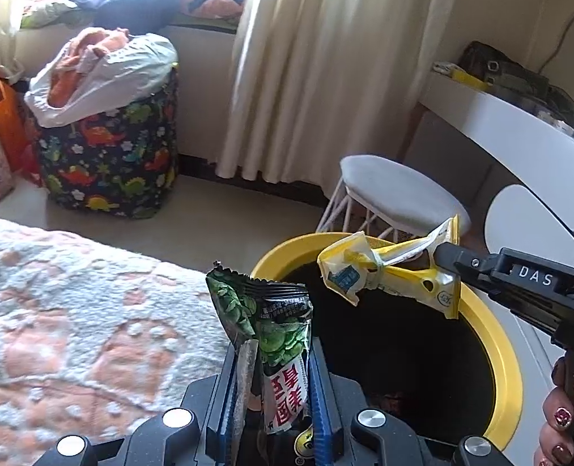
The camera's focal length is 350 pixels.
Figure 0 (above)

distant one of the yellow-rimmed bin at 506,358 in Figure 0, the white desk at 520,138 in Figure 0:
The white desk.
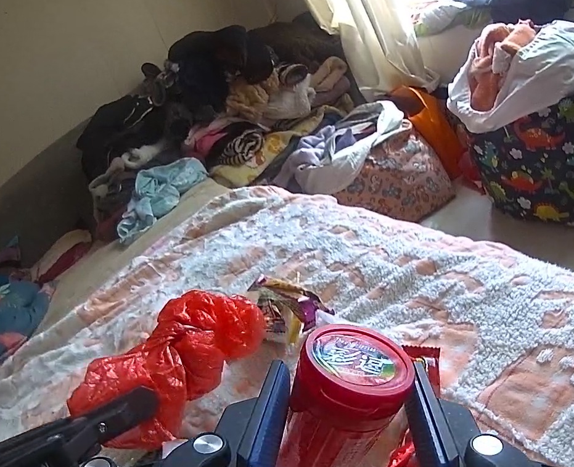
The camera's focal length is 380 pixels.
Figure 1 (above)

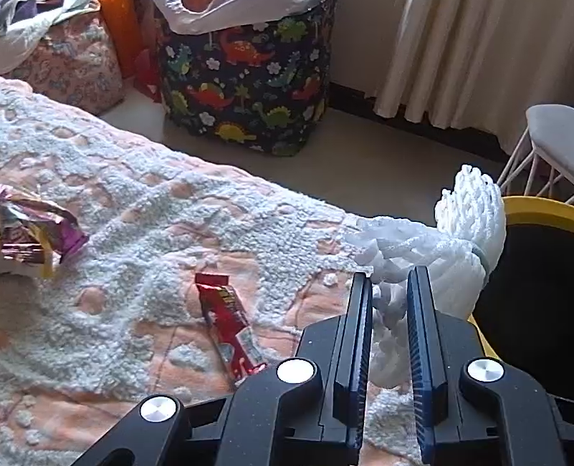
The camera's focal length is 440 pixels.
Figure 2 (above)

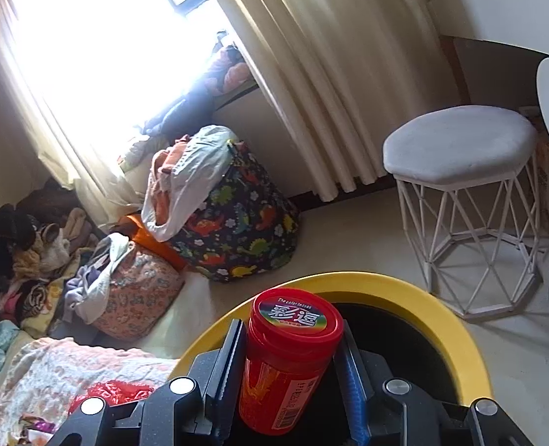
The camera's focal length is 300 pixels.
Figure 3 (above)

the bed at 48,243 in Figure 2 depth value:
10.9 in.
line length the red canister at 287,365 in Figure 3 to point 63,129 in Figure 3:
73.3 in.
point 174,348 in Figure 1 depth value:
8.6 in.
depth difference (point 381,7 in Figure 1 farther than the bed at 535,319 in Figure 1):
46.4 in.
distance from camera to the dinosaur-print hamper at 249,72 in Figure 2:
42.3 in.
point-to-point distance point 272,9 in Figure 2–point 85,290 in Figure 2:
35.0 in.
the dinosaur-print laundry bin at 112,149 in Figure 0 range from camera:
36.9 in.
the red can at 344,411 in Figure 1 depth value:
3.7 in.
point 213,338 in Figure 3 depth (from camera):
10.9 in.
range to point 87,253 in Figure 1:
63.9 in.
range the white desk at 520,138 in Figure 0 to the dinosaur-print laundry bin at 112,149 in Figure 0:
42.6 in.
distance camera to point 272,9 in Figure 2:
37.7 in.
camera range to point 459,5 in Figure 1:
49.1 in.
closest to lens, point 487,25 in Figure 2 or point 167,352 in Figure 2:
Point 167,352 in Figure 2.
